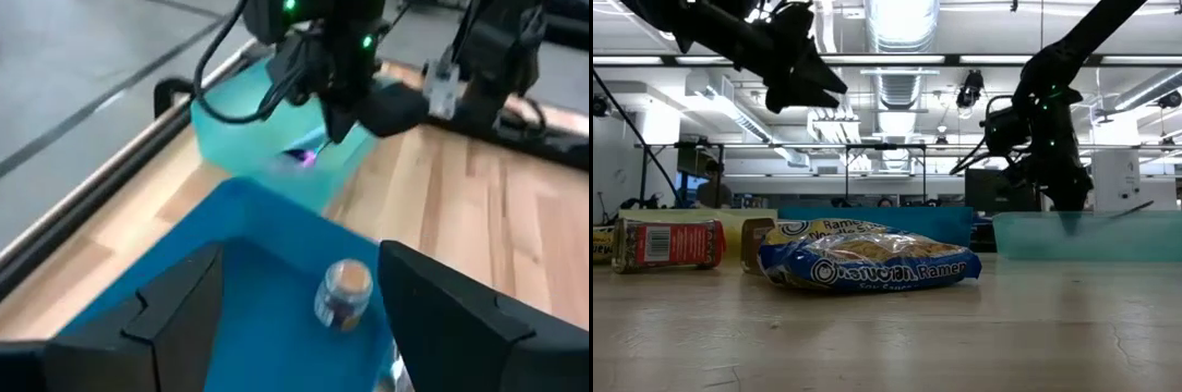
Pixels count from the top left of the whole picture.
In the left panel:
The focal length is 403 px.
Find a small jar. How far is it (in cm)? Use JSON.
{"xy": [345, 294], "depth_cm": 30.8}
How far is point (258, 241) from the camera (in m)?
0.403
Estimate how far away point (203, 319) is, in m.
0.083
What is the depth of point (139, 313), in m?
0.065
